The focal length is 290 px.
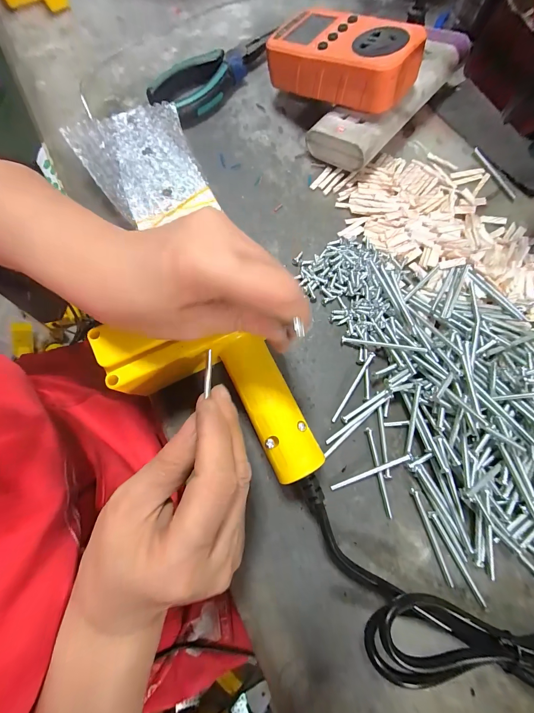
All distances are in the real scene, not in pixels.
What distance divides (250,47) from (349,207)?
8.29 inches

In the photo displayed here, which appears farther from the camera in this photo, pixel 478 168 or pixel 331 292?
pixel 478 168

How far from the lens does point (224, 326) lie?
0.507 feet

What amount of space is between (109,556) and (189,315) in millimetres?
119

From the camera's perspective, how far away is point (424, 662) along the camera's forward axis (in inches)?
6.47

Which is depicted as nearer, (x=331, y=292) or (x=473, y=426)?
(x=473, y=426)

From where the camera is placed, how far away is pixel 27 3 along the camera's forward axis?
1.074 ft

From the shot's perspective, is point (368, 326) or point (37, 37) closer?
point (368, 326)

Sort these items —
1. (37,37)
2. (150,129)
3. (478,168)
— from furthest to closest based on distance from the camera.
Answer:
(37,37), (478,168), (150,129)

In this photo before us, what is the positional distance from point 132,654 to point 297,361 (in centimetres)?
20.1

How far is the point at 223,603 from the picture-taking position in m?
0.348

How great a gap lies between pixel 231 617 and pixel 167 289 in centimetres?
40.7

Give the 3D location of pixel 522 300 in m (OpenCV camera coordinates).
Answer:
(0.209, -0.046, 0.238)

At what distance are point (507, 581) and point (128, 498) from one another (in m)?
0.251

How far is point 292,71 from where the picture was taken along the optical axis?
10.15 inches

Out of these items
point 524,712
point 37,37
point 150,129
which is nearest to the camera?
point 524,712

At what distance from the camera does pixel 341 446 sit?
21.7 centimetres

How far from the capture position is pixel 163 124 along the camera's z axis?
0.252 meters

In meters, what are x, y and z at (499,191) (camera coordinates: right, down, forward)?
(0.219, -0.155, 0.274)

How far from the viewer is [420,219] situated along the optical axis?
258 mm

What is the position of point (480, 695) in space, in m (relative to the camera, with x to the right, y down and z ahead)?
(0.133, 0.211, 0.181)

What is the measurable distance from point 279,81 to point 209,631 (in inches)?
23.22

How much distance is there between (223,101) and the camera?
0.295m
